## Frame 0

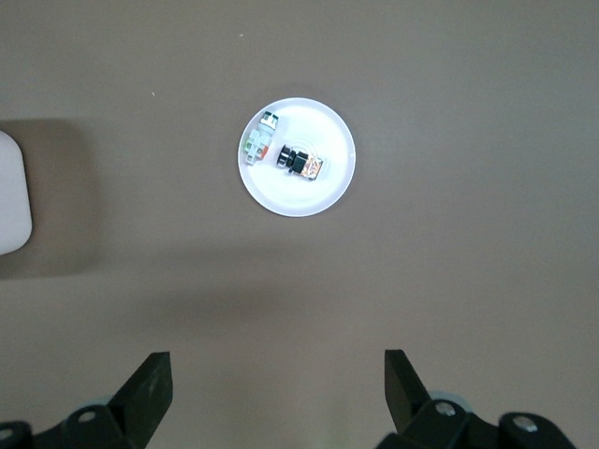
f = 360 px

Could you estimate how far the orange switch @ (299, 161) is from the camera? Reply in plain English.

Somewhere near 22.0 in.

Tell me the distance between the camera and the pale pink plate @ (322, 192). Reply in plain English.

The pale pink plate @ (322, 192) sits about 23.2 in away.

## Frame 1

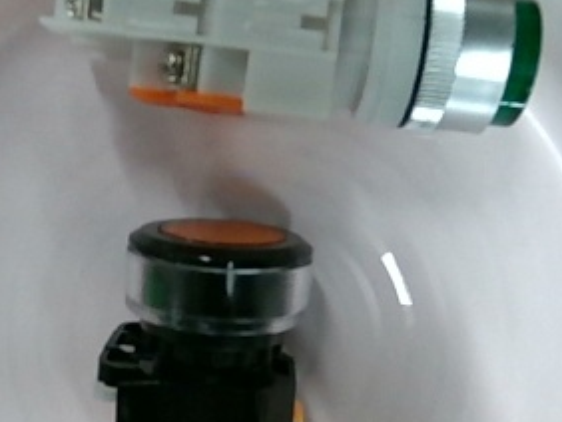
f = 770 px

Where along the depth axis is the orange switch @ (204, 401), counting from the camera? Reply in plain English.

5.4 in.

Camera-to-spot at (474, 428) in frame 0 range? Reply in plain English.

3.9 in from the camera.

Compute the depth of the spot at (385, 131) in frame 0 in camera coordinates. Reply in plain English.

Somewhere near 22.9 in.

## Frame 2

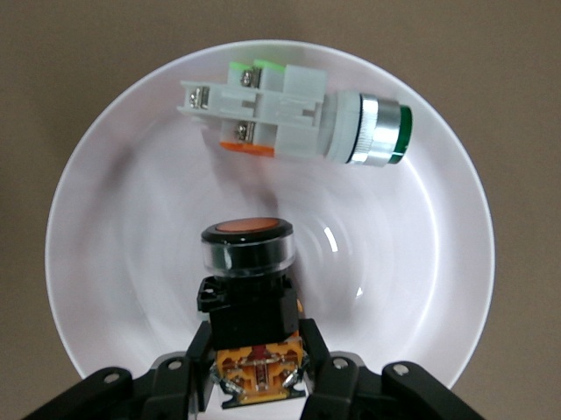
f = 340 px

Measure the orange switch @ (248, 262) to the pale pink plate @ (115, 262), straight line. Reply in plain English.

Best guess: 2.9 in.

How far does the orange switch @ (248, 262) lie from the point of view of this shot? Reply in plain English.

The orange switch @ (248, 262) sits about 4.6 in away.

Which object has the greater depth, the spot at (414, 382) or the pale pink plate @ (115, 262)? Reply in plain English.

The farther one is the pale pink plate @ (115, 262).

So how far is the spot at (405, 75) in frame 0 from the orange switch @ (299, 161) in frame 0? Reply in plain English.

Somewhere around 8.6 in.

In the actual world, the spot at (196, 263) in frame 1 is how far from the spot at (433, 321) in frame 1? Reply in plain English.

~2.3 in

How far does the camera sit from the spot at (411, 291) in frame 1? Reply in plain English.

6.5 in or so.

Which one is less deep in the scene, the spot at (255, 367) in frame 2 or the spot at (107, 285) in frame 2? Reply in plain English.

The nearer one is the spot at (255, 367) in frame 2.

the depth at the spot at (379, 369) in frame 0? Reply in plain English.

The depth is 24.5 in.

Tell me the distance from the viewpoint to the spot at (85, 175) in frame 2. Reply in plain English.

About 5.4 in from the camera.

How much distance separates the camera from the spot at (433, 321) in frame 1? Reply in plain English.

That's 6.5 in.

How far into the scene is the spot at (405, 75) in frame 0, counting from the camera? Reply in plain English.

The depth is 22.5 in.

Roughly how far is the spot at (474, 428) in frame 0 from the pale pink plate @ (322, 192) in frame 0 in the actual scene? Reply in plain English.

Just about 19.7 in.

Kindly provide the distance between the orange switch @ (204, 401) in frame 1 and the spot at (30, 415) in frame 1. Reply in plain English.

Best guess: 2.0 in.

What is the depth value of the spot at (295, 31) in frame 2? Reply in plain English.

It's about 5.7 in away.

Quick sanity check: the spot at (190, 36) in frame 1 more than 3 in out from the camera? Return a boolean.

true

